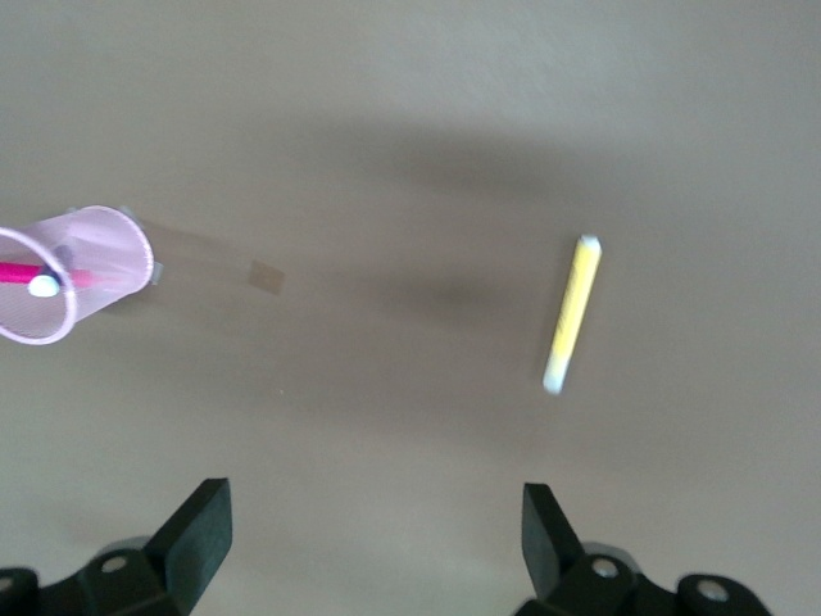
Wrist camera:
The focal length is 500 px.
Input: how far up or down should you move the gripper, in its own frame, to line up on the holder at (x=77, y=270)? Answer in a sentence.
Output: The TCP, moving up or down in the gripper's frame to center on the holder at (x=77, y=270), needs to go 6.6 cm up.
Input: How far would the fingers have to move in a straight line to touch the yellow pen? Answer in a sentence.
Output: Distance from the claw tips to the yellow pen is estimated at 27.7 cm.
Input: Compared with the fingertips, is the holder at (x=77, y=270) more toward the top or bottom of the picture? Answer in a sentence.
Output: The holder at (x=77, y=270) is nearer the top of the picture than the fingertips.
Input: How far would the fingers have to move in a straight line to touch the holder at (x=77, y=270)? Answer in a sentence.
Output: The distance separating the holder from the fingertips is 31.3 cm.
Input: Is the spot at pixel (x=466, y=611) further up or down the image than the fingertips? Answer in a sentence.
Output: The spot at pixel (x=466, y=611) is further down in the image.
